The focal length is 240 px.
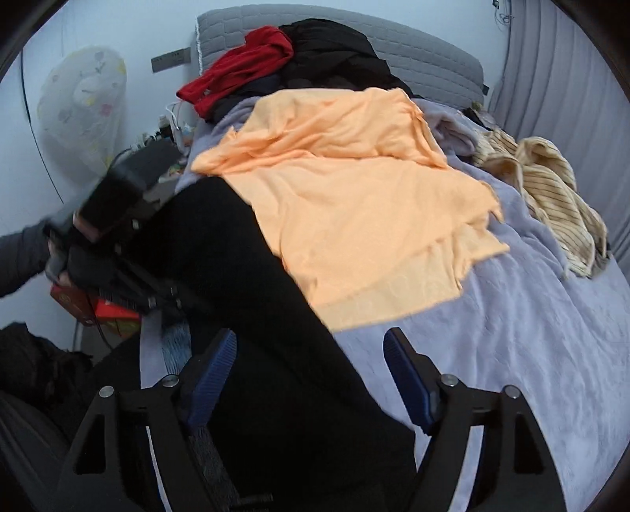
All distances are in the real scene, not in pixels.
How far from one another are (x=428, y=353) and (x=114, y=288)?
332mm

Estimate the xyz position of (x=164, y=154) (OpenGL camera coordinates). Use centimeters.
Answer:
(-10.1, 7.9, -13.4)

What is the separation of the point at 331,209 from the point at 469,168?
0.394m

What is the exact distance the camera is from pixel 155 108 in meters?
0.890

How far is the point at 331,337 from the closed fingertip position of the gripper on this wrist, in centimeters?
12.3

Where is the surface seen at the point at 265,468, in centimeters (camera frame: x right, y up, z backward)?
(-4.1, -18.5, -16.5)

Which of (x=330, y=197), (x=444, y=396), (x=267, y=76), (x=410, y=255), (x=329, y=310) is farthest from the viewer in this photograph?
(x=267, y=76)

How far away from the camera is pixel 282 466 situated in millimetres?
167

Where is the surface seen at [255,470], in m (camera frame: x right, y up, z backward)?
(-0.050, -0.187, -0.162)

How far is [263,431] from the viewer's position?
0.617ft

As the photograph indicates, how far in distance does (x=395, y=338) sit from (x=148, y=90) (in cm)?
150.8

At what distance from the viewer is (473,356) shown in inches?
9.87

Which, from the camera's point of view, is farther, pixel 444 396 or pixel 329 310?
pixel 329 310

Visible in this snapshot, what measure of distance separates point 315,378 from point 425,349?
146 mm

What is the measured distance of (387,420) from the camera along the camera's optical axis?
19.7 cm

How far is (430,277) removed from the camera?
0.332 meters

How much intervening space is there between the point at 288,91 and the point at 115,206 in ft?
1.679

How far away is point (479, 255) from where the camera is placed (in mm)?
349

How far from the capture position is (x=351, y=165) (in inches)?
18.83

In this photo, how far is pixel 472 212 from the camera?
1.331 feet

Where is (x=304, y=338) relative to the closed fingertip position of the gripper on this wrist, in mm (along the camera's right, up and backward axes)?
(-5, -34, -109)

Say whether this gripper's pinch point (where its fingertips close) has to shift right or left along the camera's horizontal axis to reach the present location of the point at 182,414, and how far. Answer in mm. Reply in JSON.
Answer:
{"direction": "left", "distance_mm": 40}

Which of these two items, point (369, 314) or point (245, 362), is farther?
point (369, 314)

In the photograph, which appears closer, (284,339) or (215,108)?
(284,339)

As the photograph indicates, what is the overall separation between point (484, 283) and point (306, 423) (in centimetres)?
33.7

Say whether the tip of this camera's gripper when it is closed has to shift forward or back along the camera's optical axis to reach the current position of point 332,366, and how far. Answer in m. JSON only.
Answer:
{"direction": "forward", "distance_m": 0.097}

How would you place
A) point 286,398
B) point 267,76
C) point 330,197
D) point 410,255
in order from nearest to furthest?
1. point 286,398
2. point 410,255
3. point 330,197
4. point 267,76
